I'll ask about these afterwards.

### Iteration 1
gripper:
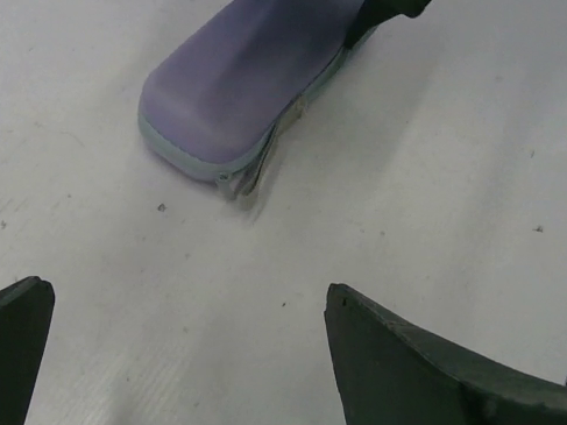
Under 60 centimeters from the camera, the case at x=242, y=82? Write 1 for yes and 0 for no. 1
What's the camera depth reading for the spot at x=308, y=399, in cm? 24.3

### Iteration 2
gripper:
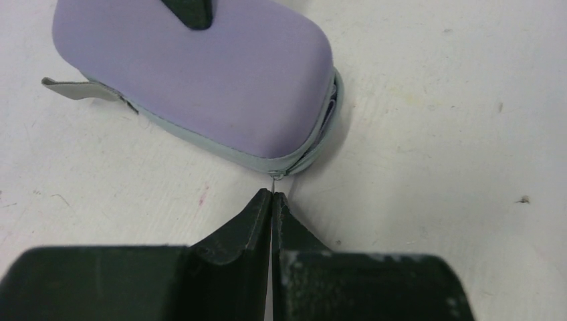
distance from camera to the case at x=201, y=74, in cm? 13.3
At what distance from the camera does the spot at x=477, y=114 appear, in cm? 15.5

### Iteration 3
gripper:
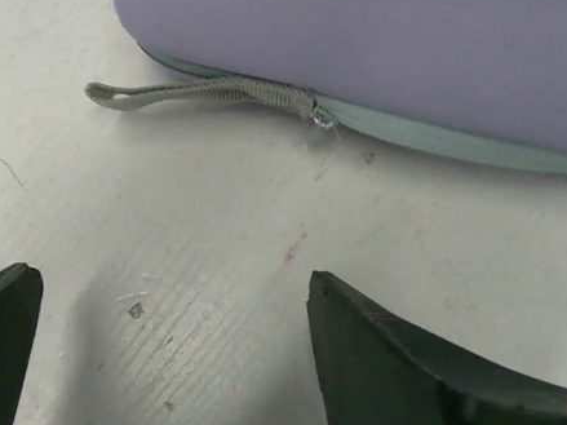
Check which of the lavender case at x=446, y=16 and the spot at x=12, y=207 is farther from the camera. spot at x=12, y=207
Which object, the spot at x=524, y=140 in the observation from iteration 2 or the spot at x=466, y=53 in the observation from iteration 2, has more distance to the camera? spot at x=466, y=53 in the observation from iteration 2
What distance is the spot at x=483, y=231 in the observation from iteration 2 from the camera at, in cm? 13.6
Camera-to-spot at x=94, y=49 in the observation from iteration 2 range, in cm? 15.0
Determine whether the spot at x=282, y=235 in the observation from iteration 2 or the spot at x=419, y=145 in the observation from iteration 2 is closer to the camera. spot at x=282, y=235 in the observation from iteration 2
